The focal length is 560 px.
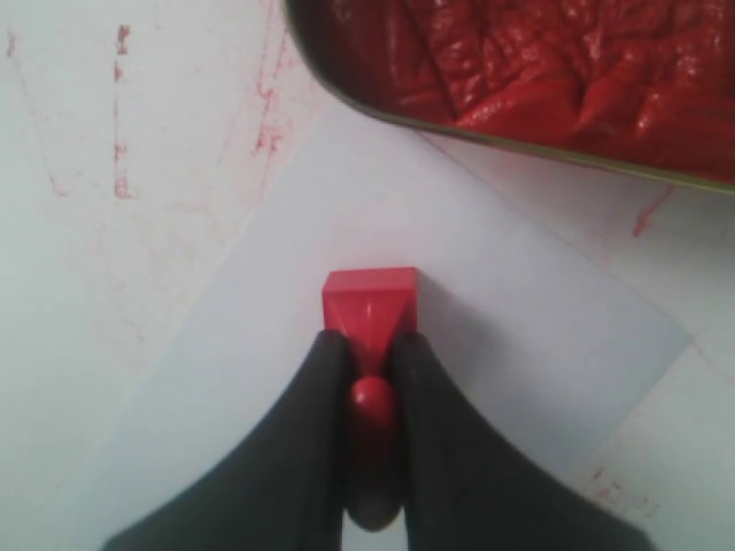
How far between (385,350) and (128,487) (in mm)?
79

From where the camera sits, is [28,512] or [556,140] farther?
[28,512]

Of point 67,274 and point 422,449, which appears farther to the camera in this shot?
point 67,274

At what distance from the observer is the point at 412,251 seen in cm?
12.4

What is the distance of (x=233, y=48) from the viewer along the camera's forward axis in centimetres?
11.6

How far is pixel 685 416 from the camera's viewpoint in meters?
0.13

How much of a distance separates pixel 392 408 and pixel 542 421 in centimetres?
4.8

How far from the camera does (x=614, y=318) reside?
0.13 m

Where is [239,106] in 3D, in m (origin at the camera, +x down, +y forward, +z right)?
(-0.030, 0.119, -0.027)

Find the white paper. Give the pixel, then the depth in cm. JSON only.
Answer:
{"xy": [482, 287], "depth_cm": 12.5}

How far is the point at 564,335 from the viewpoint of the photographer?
12.8 cm

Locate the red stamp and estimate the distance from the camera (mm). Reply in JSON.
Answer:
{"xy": [370, 303], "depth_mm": 116}

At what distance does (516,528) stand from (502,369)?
7.1cm

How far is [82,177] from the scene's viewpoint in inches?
4.89

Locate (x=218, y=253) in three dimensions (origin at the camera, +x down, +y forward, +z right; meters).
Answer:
(0.001, 0.126, -0.033)

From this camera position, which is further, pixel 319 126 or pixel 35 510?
pixel 35 510

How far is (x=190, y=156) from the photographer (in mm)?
122

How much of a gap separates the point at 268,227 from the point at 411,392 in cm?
4.9

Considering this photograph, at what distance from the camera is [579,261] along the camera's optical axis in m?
0.12
